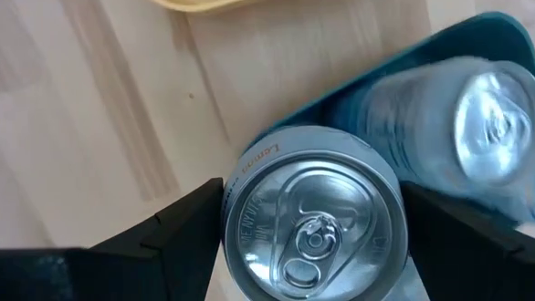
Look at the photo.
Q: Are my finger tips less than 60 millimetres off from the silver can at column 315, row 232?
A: yes
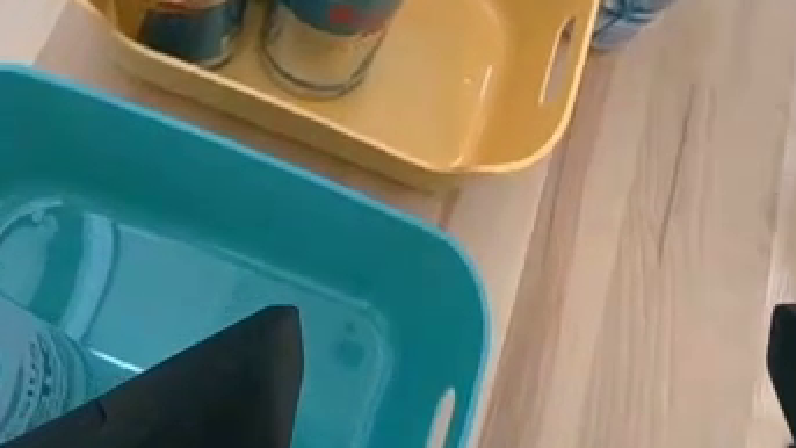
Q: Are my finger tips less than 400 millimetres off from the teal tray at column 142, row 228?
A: yes
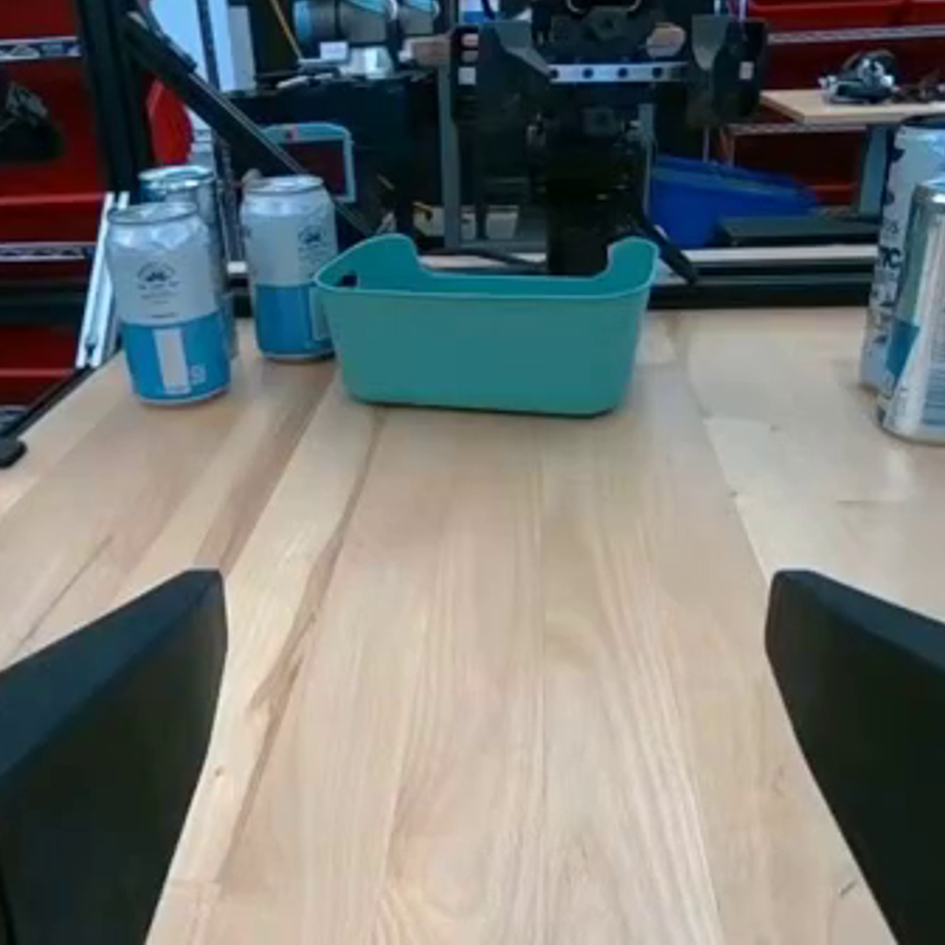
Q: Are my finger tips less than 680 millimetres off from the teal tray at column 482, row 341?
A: yes
